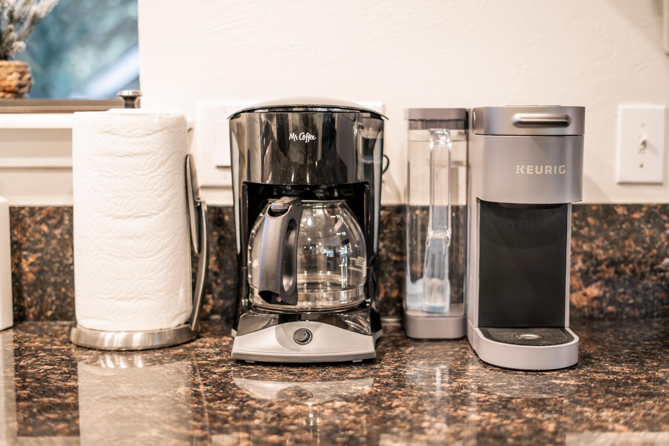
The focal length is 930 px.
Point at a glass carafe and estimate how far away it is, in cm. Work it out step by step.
Position in the image: (307, 257)
Opposite edges: (248, 255), (366, 257)
Apparent size = √((366 - 248)² + (257 - 255)²) = 118 px
Physical size ≈ 14.6 cm
Depth = focal length × physical size / apparent size = 930 × 14.6 / 118 = 115.1 cm
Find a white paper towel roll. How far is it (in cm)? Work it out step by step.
Position in the image: (130, 221)
Opposite edges: (126, 111), (134, 329)
Apparent size = √((134 - 126)² + (329 - 111)²) = 218 px
Physical size ≈ 27.5 cm
Depth = focal length × physical size / apparent size = 930 × 27.5 / 218 = 117.3 cm
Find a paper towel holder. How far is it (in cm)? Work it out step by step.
Position in the image: (198, 293)
Opposite edges: (127, 349), (206, 204)
Apparent size = √((206 - 127)² + (349 - 204)²) = 165 px
Physical size ≈ 21.3 cm
Depth = focal length × physical size / apparent size = 930 × 21.3 / 165 = 120.1 cm
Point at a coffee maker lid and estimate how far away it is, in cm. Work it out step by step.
Position in the image: (305, 106)
Opposite edges: (227, 117), (387, 117)
Apparent size = 387 - 227 = 160 px
Physical size ≈ 19.0 cm
Depth = focal length × physical size / apparent size = 930 × 19.0 / 160 = 110.4 cm
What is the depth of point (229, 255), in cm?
132.1
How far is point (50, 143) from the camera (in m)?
1.316
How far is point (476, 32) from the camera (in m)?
1.306
